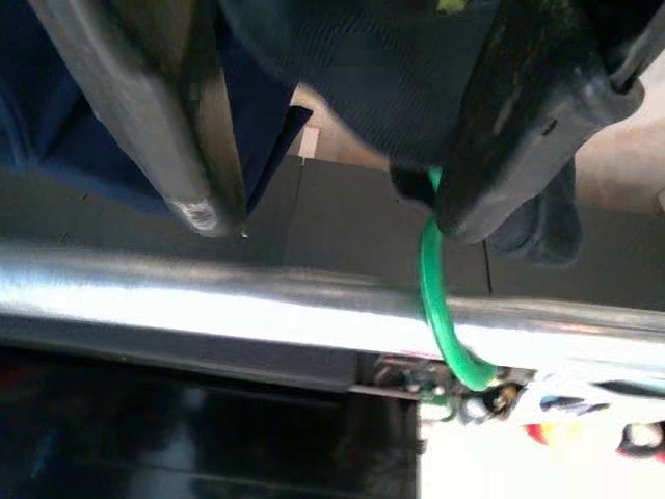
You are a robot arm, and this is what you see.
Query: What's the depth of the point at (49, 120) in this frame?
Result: About 8.1 inches
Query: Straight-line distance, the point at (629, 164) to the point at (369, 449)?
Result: About 39.0 inches
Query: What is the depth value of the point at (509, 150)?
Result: About 2.6 inches
